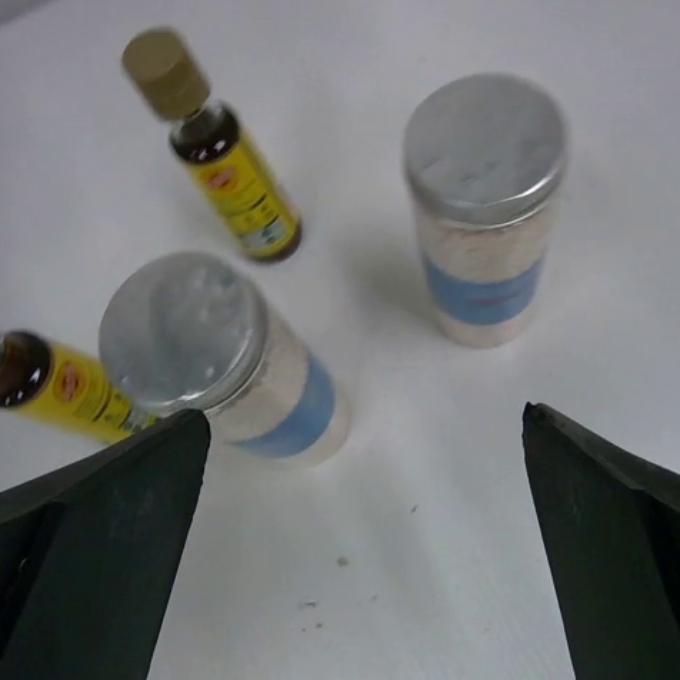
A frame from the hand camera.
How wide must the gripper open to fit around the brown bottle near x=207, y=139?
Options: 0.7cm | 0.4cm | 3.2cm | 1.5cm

3.2cm

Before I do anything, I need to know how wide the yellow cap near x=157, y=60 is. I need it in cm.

2.5cm.

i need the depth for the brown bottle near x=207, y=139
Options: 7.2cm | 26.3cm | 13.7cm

26.3cm

